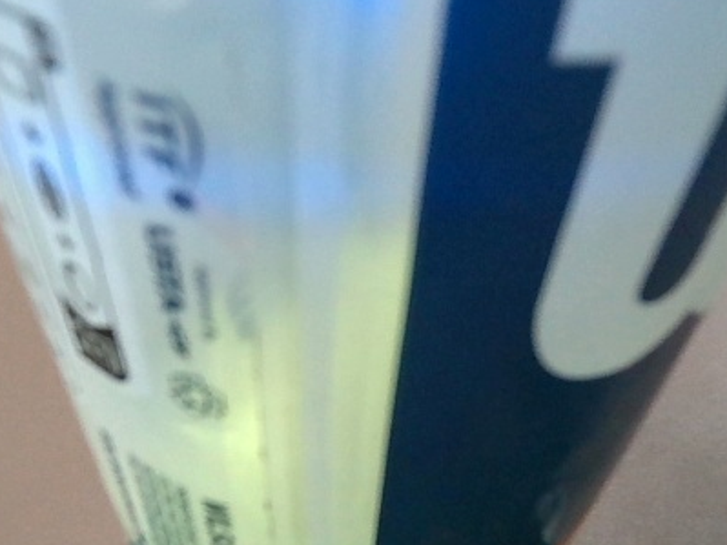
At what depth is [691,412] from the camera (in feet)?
0.82

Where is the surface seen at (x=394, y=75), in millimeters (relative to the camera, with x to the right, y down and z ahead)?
(2, -13, 47)

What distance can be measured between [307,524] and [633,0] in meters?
0.06

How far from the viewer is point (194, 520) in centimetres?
7.6

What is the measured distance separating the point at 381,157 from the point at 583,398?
34mm

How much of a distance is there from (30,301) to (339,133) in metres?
0.26

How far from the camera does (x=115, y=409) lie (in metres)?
0.07

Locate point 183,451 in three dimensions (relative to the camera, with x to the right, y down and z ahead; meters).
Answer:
(-0.018, 0.018, 0.070)

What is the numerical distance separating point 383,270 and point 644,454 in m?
0.21

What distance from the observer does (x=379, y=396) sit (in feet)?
0.20

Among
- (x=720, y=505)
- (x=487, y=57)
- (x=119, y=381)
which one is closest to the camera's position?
(x=487, y=57)

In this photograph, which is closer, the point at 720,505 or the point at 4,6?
the point at 4,6

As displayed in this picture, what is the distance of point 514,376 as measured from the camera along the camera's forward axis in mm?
62

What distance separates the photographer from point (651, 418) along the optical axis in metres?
0.25

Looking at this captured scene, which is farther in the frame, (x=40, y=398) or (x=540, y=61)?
(x=40, y=398)

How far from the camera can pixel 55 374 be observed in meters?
0.25

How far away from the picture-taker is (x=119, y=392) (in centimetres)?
6.9

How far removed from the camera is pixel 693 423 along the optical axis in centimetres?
24.7

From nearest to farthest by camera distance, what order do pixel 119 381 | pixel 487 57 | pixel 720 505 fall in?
pixel 487 57 → pixel 119 381 → pixel 720 505

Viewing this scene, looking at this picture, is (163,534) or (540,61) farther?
(163,534)

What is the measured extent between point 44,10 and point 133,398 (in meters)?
0.04

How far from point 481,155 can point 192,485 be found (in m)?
0.05

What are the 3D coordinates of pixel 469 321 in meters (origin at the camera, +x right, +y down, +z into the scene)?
(0.009, 0.004, 0.058)
